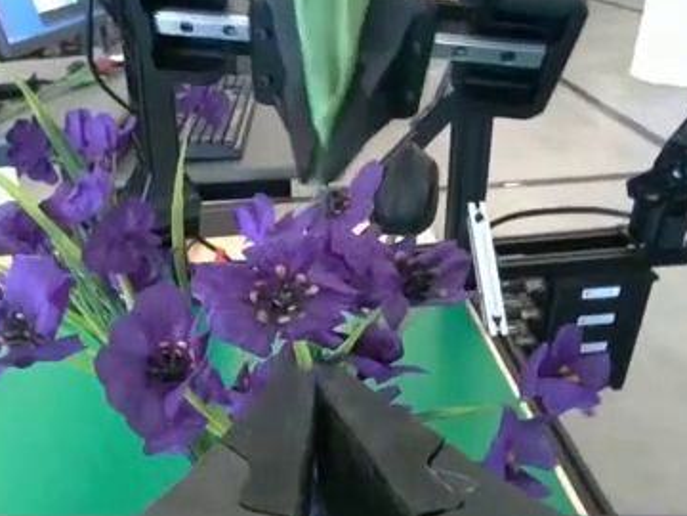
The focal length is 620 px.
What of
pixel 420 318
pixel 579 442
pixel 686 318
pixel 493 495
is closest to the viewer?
pixel 493 495

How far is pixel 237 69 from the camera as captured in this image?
11.87 inches

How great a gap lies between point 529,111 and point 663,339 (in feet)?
6.556

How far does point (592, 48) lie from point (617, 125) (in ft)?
5.480

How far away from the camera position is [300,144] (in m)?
0.238

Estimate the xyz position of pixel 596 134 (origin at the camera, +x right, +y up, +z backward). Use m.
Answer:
(1.339, 0.657, -3.555)

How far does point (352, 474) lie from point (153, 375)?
0.070 m

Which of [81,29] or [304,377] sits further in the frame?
[81,29]

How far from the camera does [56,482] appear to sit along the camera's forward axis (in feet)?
1.657

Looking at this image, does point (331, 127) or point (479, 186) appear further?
point (479, 186)

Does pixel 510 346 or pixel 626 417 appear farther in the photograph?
pixel 626 417

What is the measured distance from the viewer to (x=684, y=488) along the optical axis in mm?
1551

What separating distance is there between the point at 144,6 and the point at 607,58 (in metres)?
5.226

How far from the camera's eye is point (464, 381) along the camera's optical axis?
62.5 centimetres

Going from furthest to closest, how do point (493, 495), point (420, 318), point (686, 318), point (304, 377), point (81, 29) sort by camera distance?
point (686, 318) > point (81, 29) > point (420, 318) > point (304, 377) > point (493, 495)

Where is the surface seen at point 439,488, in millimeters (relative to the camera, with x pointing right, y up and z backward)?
(10, -24, -65)

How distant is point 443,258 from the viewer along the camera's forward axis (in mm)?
147

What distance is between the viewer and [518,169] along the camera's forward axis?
3.182 metres

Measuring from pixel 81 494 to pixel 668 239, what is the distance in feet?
2.326

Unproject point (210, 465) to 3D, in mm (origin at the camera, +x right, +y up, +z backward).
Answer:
(-15, -23, -66)

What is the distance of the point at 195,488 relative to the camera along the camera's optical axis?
0.061m

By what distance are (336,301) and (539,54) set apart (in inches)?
7.19

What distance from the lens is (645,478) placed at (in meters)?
1.577
